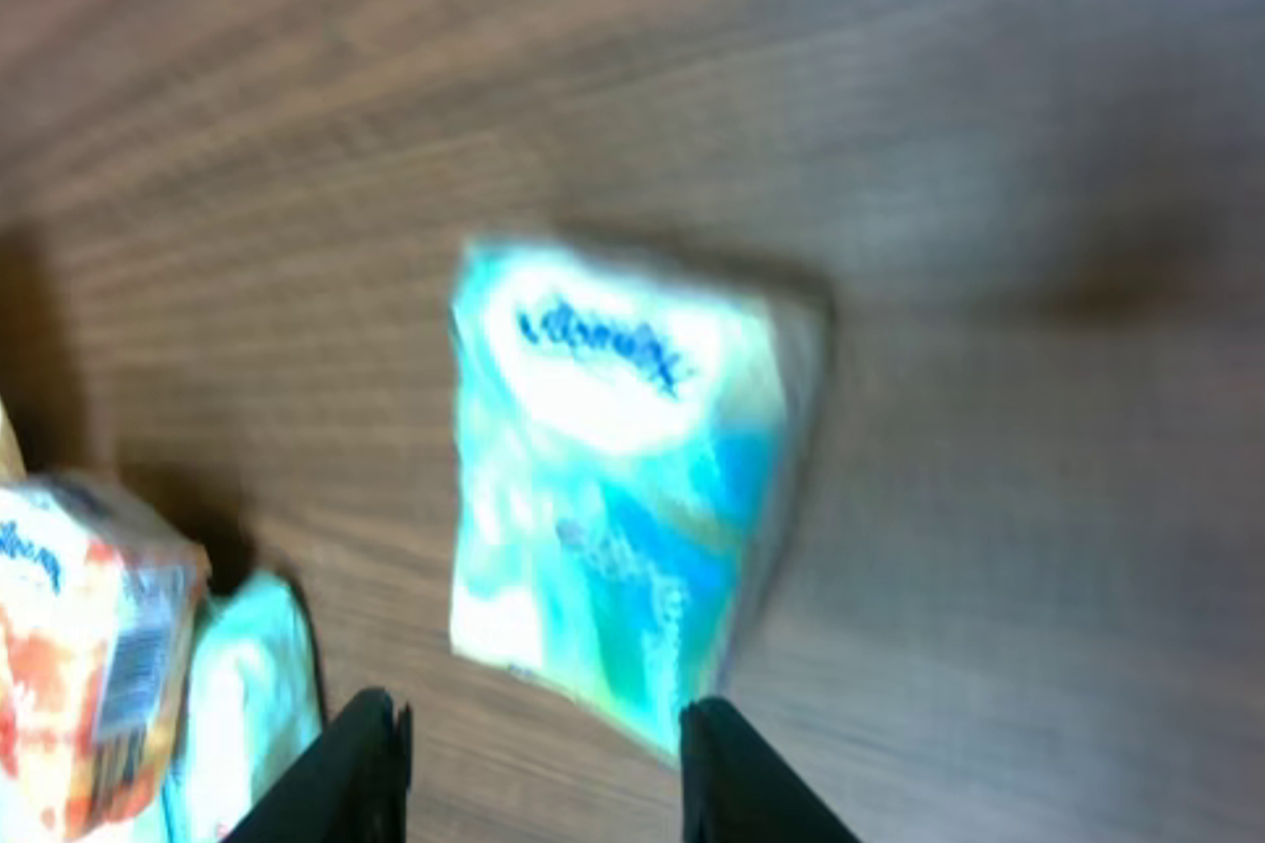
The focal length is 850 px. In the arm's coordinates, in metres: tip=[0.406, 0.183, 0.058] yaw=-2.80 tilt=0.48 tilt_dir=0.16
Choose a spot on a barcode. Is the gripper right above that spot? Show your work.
Barcode: at (134, 681)
Spot straight below the gripper: (682, 583)
Gap right in the picture: about -0.127 m
Gap up in the picture: about -0.057 m
Picture right, in the arm's axes = (cos(yaw), sin(yaw)) = (cos(-2.80), sin(-2.80)) = (-0.942, -0.335)
Picture up, in the arm's axes = (-sin(yaw), cos(yaw)) = (0.335, -0.942)
Move = gap right * picture right + gap up * picture up = -0.127 * (-0.942, -0.335) + (-0.057) * (0.335, -0.942) = (0.101, 0.096) m
Target = tip + move = (0.406, 0.183) + (0.101, 0.096) = (0.507, 0.279) m
Length of the move = sqrt(0.101^2 + 0.096^2) = 0.139 m
Lined up (within 0.02 m)? 0.139 >= 0.02, so no
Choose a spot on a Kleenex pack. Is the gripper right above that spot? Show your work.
Kleenex pack: at (640, 373)
Spot straight below the gripper: (682, 583)
Gap right in the picture: about -0.008 m
Gap up in the picture: about 0.032 m
Picture right, in the arm's axes = (cos(yaw), sin(yaw)) = (cos(-2.80), sin(-2.80)) = (-0.942, -0.335)
Picture up, in the arm's axes = (-sin(yaw), cos(yaw)) = (0.335, -0.942)
Move = gap right * picture right + gap up * picture up = -0.008 * (-0.942, -0.335) + 0.032 * (0.335, -0.942) = (0.018, -0.027) m
Target = tip + move = (0.406, 0.183) + (0.018, -0.027) = (0.424, 0.156) m
Length of the move = sqrt(0.018^2 + (-0.027)^2) = 0.032 m
Lined up (within 0.02 m)? 0.032 >= 0.02, so no
